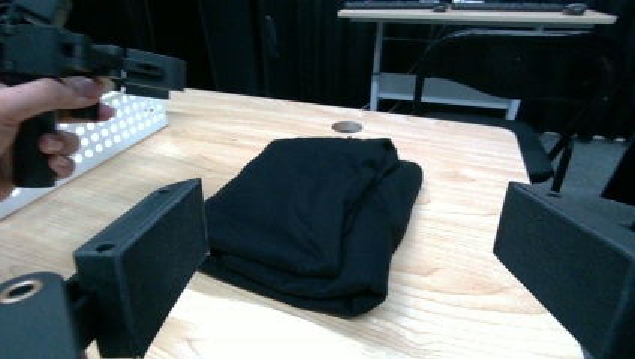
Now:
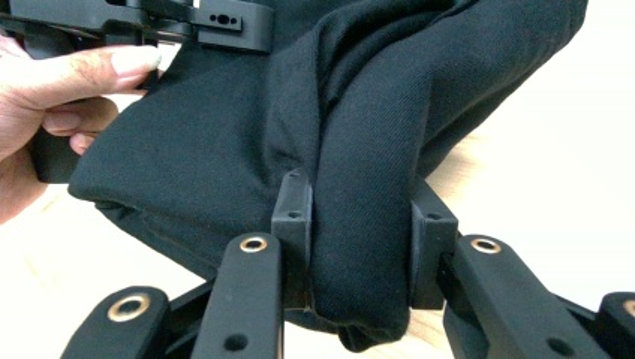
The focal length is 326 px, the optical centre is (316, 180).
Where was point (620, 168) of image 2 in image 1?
[438, 212]
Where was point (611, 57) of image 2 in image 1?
[440, 159]
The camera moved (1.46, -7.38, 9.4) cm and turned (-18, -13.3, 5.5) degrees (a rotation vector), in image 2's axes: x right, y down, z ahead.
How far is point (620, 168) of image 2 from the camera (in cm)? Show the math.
Match in image 1: (438, 212)
Lens distortion: small
With the camera's turn undone = (438, 212) rotated by (18, 13.3, -5.5) degrees = (537, 87)
Shift in x = 537 − 620 = -83 px
Pixels from centre = 537 − 316 = 221 px
Depth = (focal length × move right − pixels from centre × move ahead) ÷ shift = (326 × 1.46 − 221 × 9.4) ÷ (-83) = (475.96 − 2077.4) ÷ (-83) = -1601.44 ÷ (-83) = 19.3 cm
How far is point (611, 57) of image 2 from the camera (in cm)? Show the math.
Match in image 1: (440, 159)
Lens distortion: small
With the camera's turn undone = (440, 159) rotated by (18, 13.3, -5.5) degrees = (545, 20)
Shift in x = 545 − 611 = -66 px
Pixels from centre = 545 − 316 = 229 px
Depth = (focal length × move right − pixels from centre × move ahead) ÷ shift = (326 × 1.46 − 229 × 9.4) ÷ (-66) = (475.96 − 2152.6) ÷ (-66) = -1676.64 ÷ (-66) = 25.4 cm
